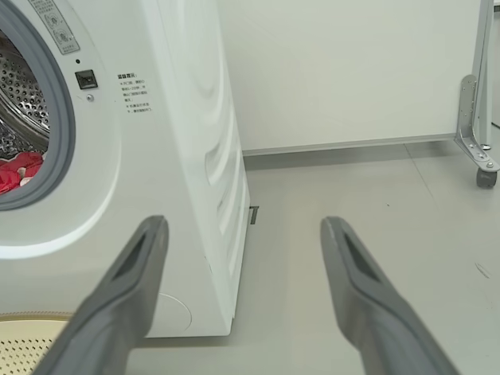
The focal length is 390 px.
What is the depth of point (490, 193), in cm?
85.3
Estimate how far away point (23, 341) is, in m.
0.577
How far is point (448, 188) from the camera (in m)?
0.900
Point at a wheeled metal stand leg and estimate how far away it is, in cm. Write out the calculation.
Position in the image: (468, 143)
Endpoints: (460, 86), (486, 187)
Size in the image = sqrt((486 - 460)^2 + (187 - 86)^2) = 104 px
Physical size: about 24.9 cm
Distance from the camera = focal length * physical size / size in the image = 390 * 24.9 / 104 = 93.4 cm
